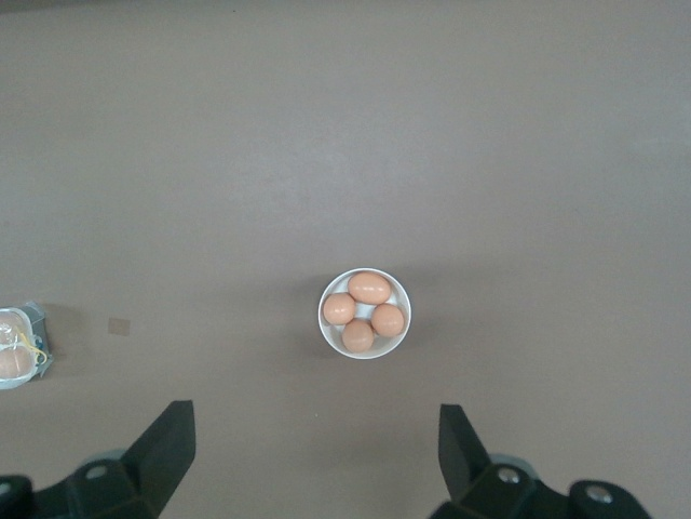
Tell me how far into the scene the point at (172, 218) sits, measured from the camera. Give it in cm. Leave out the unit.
56.6

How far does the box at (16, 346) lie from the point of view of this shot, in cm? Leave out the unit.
53.7

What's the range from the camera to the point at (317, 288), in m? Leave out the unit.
0.580

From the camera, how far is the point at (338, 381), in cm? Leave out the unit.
59.6

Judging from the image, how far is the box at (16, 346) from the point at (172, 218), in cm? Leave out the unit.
25.6

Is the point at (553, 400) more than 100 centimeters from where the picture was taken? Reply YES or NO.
NO

